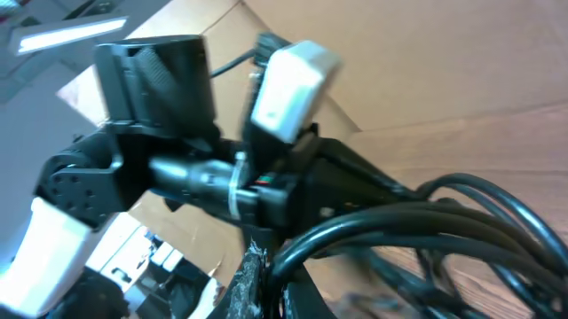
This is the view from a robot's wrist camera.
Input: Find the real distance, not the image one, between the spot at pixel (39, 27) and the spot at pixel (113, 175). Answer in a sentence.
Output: The distance from the spot at pixel (39, 27) to the spot at pixel (113, 175) is 306.7 cm.
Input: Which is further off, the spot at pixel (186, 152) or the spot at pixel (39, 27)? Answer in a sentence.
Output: Comparing how far the spot at pixel (186, 152) and the spot at pixel (39, 27) are from the camera, the farther is the spot at pixel (39, 27).
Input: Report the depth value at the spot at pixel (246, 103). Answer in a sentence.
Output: The estimated depth of the spot at pixel (246, 103) from the camera is 103.0 cm.
